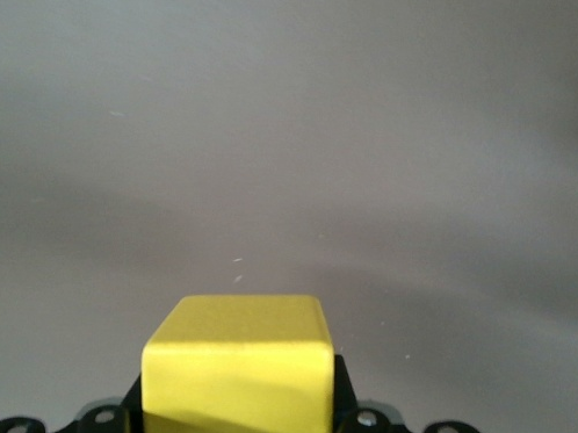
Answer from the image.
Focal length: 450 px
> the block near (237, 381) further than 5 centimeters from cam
Yes
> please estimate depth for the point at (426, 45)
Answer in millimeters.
About 299 millimeters
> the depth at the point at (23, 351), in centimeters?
About 37 centimeters
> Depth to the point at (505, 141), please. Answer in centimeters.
About 31 centimeters
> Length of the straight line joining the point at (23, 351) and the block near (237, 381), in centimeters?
About 34 centimeters
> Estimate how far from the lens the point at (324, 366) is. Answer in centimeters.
About 11 centimeters
